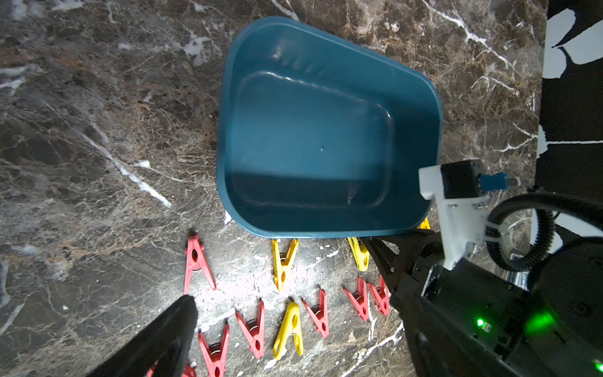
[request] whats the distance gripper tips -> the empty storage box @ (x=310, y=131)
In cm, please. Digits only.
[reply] 18.9
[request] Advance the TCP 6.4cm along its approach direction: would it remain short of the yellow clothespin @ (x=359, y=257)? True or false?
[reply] True
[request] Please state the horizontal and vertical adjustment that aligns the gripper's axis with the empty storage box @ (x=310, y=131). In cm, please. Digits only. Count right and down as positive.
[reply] (+1.6, -2.6)
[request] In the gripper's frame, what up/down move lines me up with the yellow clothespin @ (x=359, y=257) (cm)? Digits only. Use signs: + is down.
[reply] +12.3
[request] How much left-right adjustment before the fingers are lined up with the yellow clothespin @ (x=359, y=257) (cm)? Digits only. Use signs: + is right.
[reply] +8.4
